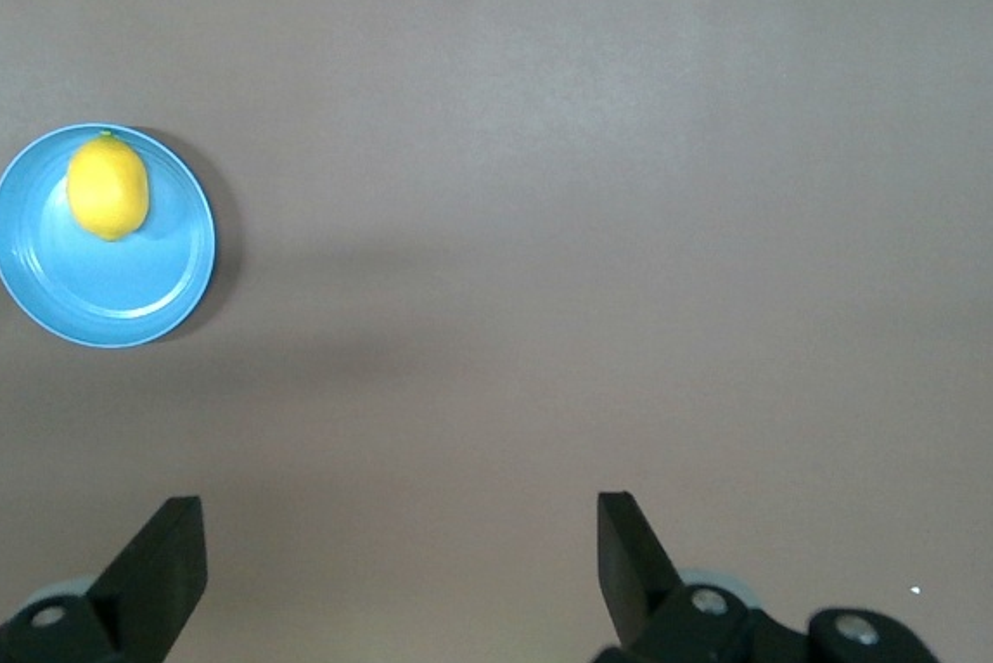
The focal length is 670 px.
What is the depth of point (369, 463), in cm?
63.8
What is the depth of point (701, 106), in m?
0.584
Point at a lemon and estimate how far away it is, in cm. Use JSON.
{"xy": [106, 173], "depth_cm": 54.4}
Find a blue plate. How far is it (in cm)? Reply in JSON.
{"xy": [106, 295], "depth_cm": 60.5}
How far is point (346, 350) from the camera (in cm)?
62.2
